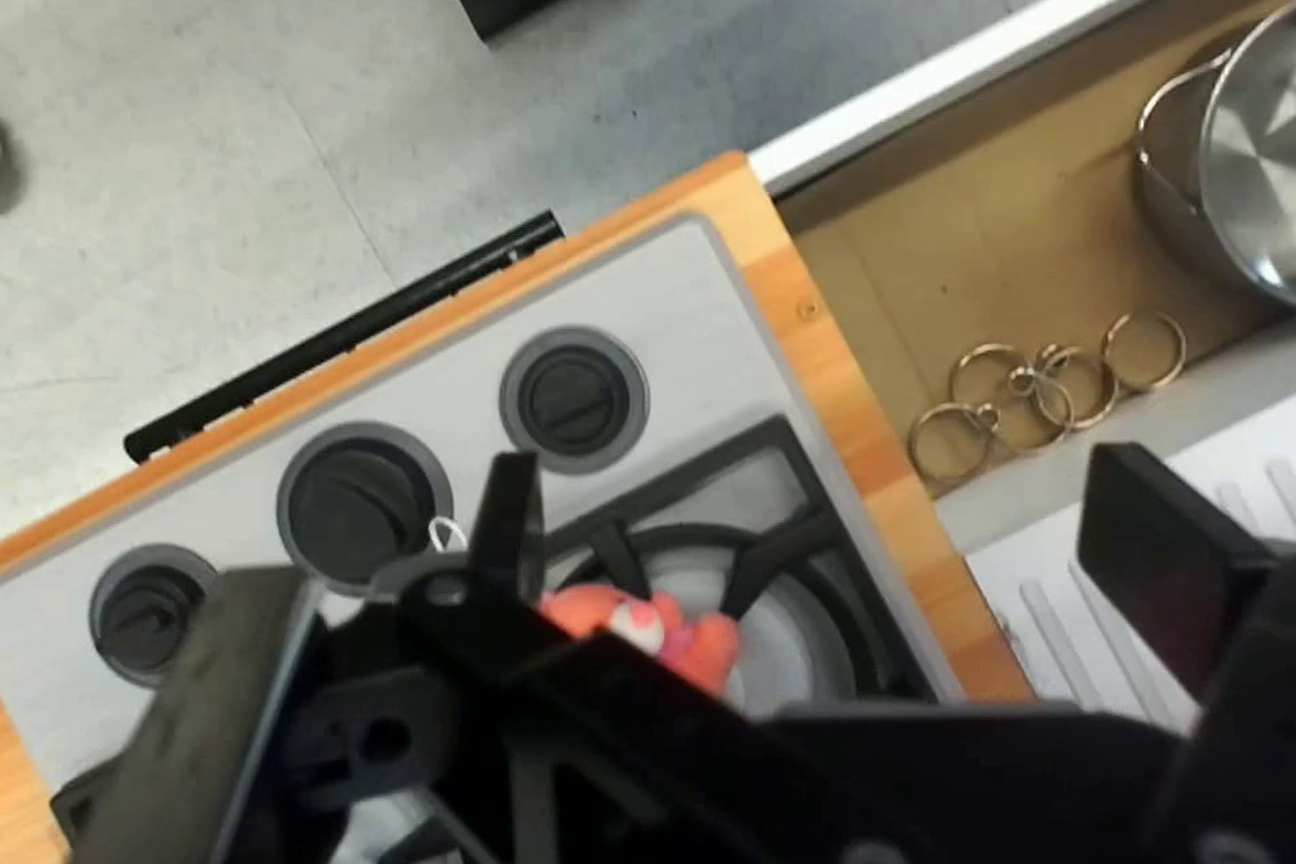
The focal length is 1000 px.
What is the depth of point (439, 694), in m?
0.102
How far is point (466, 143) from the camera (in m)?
0.933
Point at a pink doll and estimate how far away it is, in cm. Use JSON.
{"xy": [707, 651], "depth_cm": 29.6}
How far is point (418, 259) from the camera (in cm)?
93.6
